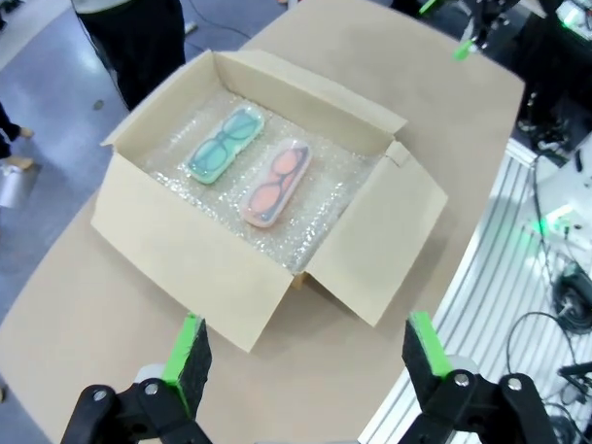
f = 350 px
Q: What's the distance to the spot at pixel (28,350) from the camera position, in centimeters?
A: ~45.4 centimeters.
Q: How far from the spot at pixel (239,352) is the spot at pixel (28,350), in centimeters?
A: ~38.3 centimeters.
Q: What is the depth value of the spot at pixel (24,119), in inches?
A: ~73.0 inches.
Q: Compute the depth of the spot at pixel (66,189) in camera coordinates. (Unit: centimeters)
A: ~163.2 centimeters.
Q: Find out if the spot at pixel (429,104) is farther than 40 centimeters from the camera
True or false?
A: True.
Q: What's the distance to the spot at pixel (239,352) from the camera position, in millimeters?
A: ~476 millimeters.
